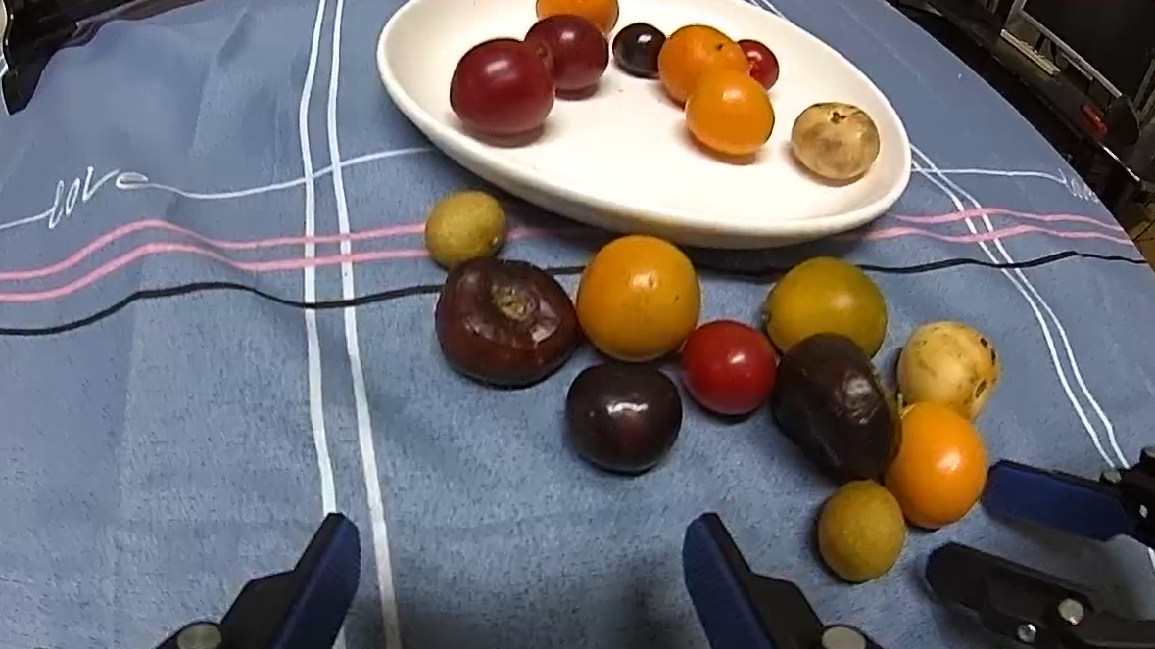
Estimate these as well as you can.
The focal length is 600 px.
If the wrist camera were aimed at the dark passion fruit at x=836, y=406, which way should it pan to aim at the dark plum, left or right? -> Left
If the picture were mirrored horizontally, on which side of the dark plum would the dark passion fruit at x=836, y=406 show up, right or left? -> Left
